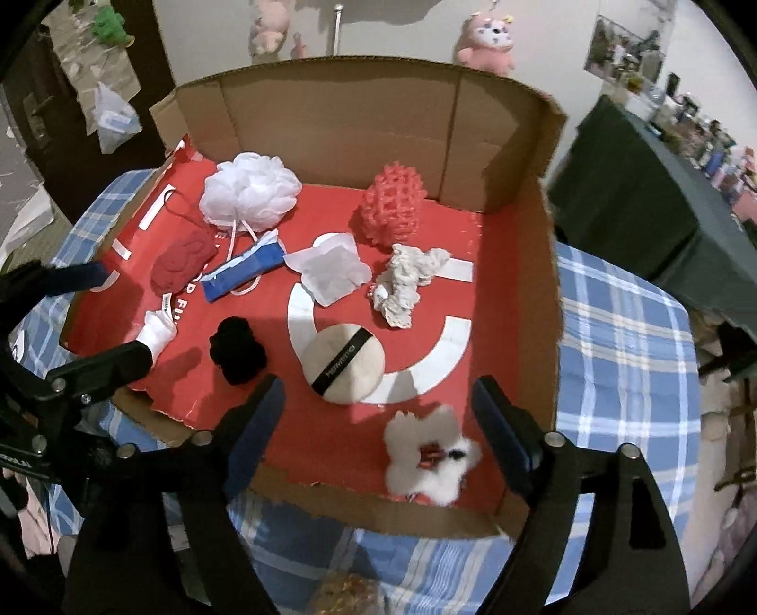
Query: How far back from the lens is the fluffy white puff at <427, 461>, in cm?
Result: Estimated at 15.8 cm.
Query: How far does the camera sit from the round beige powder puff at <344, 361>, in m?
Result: Estimated at 0.184 m.
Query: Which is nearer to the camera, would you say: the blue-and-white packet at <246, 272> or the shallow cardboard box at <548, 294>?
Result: Should be the shallow cardboard box.
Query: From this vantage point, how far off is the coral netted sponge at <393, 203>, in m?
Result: About 0.198 m from the camera.
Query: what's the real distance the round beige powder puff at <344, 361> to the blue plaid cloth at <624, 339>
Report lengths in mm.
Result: About 258 mm, straight-line.
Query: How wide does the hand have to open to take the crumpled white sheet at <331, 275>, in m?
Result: Looks like 0.050 m.
